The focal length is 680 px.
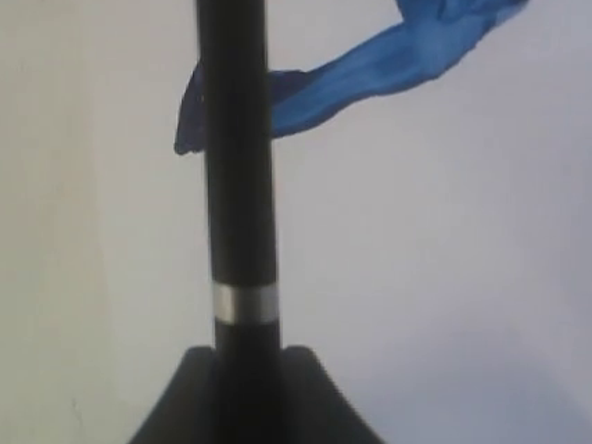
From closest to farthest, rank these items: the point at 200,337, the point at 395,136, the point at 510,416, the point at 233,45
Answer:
the point at 233,45
the point at 510,416
the point at 395,136
the point at 200,337

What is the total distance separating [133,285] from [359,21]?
16.3 cm

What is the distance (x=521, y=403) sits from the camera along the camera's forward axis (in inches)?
6.00

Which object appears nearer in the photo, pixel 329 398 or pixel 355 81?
pixel 329 398

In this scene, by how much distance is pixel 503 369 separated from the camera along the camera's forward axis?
0.155 m

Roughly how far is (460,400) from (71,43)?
26.4 cm

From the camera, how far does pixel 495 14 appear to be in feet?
0.501

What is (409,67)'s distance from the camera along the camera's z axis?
0.171 metres

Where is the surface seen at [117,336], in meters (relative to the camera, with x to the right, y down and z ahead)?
(-0.083, 0.053, 0.311)

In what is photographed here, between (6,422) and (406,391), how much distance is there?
37.0 centimetres

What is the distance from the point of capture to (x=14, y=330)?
1.418ft

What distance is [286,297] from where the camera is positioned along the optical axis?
0.213 meters

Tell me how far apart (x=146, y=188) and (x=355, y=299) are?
126 millimetres

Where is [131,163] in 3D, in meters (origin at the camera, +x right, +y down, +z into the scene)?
(-0.072, -0.026, 0.292)

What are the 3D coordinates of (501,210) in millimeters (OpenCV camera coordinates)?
(44, -3, 154)

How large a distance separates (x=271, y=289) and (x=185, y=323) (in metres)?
0.171

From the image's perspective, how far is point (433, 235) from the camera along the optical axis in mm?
168

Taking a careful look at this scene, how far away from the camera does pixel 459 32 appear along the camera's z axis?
16.0 cm

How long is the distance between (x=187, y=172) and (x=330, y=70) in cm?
8.4

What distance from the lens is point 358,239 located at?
0.187 m

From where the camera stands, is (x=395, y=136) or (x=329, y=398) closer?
(x=329, y=398)

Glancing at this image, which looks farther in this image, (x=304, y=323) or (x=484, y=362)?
(x=304, y=323)

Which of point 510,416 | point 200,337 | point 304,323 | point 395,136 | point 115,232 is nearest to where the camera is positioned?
point 510,416
